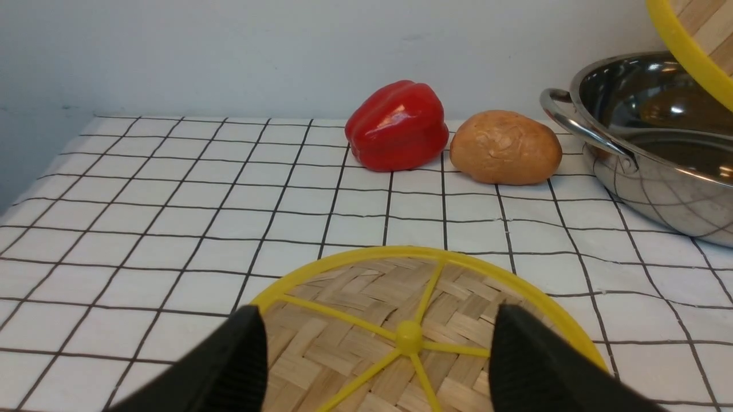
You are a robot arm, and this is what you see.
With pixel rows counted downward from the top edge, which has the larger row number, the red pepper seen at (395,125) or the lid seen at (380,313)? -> The lid
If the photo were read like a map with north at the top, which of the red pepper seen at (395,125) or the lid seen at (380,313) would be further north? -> The red pepper
